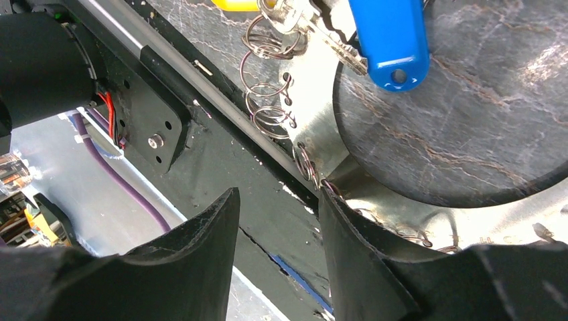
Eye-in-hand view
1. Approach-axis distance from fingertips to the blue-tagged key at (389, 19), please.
~1.5 centimetres.
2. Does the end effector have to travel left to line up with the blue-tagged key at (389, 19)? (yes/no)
No.
